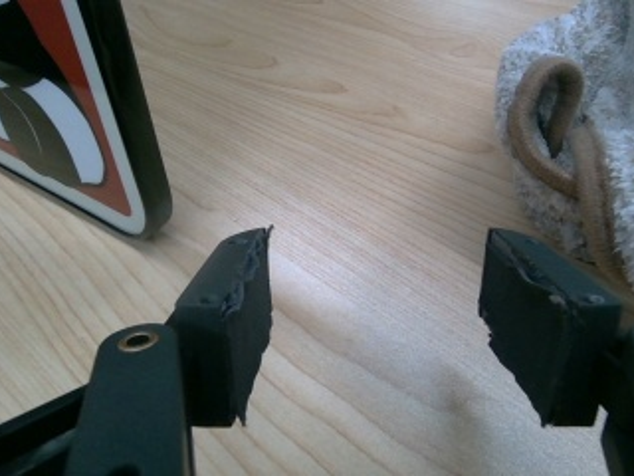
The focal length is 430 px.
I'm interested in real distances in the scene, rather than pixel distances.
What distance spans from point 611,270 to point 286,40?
0.727ft

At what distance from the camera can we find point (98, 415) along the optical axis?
0.055 metres

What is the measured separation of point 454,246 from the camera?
0.535 ft

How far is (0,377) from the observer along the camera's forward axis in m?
0.171

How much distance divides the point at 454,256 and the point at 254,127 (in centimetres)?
12.2

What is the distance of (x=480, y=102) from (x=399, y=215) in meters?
0.077

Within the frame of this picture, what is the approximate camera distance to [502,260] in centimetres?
8.9

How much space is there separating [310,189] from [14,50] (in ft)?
0.390

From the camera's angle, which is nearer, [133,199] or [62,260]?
[133,199]

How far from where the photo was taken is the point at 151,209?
6.78 inches

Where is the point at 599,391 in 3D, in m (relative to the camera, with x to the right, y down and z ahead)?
(0.048, 0.026, 0.069)

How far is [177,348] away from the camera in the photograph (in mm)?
67

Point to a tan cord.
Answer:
(555, 127)

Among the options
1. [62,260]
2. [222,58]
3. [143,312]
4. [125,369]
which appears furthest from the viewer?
[222,58]

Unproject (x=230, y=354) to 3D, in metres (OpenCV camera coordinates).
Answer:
(-0.014, 0.019, 0.073)

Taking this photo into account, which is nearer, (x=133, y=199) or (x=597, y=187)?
(x=597, y=187)

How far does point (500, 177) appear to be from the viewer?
0.177m

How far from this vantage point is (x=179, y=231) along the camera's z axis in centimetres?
19.4
